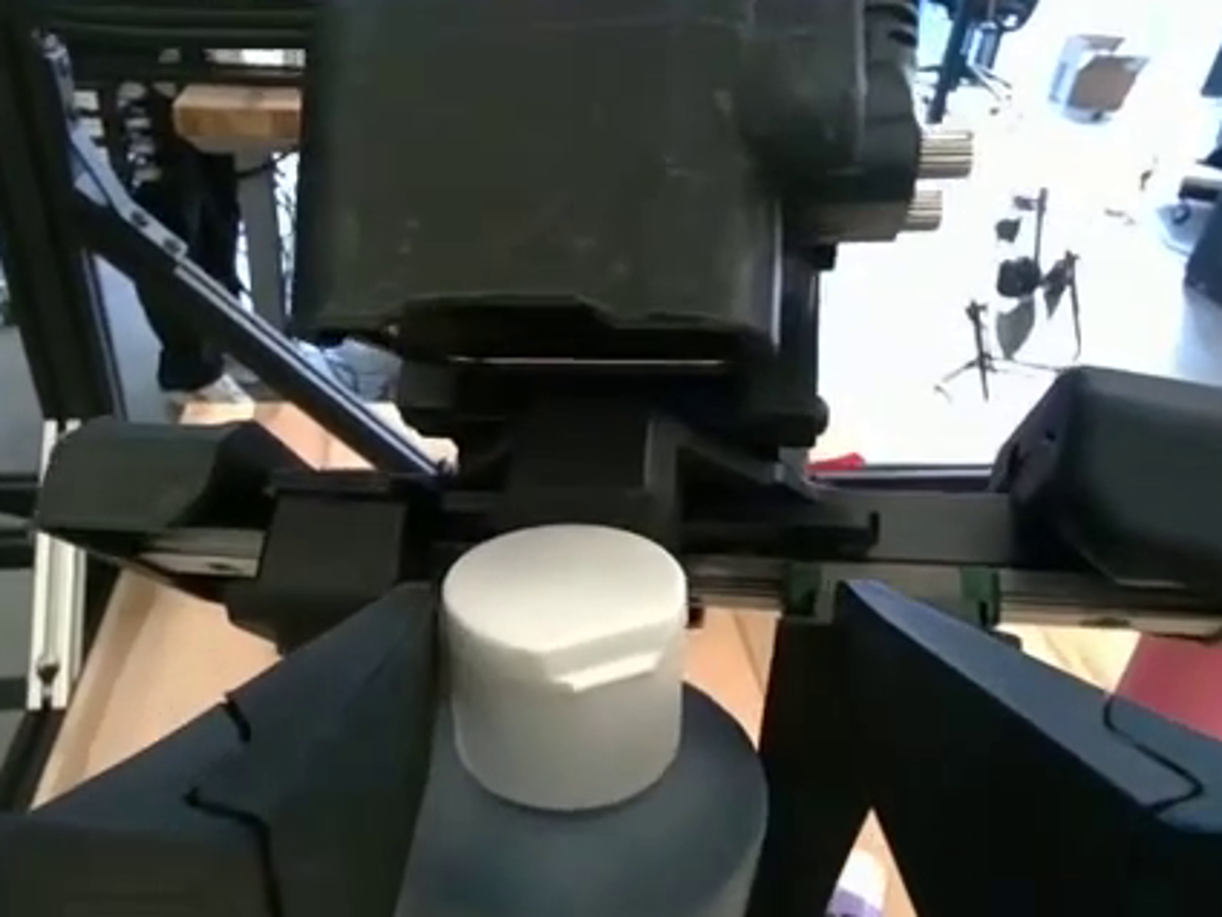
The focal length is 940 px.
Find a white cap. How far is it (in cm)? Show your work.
Position in the image: (563, 592)
Edges: (566, 526), (566, 808)
Span in the image = 808 - 526 = 282 px
True span ~ 3.0 cm
Depth = focal length * true span / span in the image = 940 * 3.0 / 282 = 10.0 cm
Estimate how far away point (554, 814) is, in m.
0.097
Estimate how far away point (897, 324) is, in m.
2.811
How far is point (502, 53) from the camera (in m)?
0.088
